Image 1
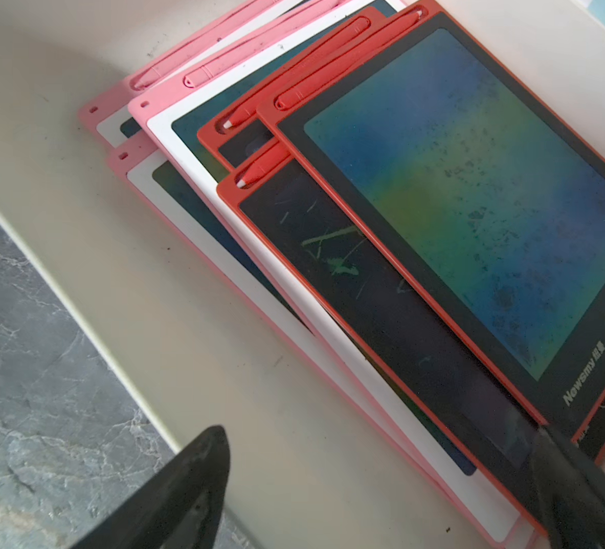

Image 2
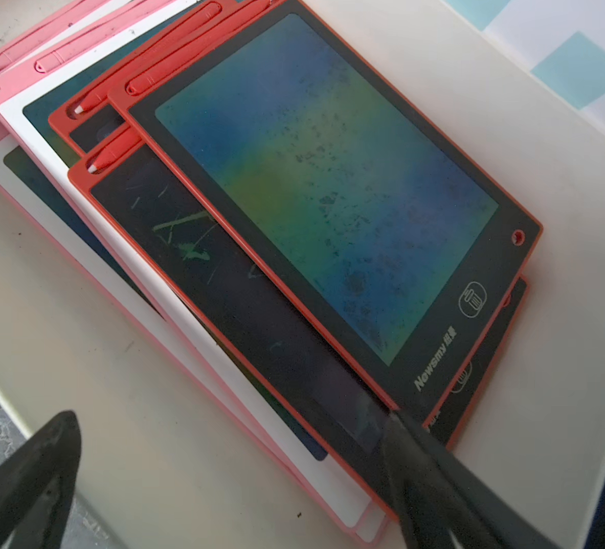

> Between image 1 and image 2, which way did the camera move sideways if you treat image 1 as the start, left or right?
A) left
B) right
B
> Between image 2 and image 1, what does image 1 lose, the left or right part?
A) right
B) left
A
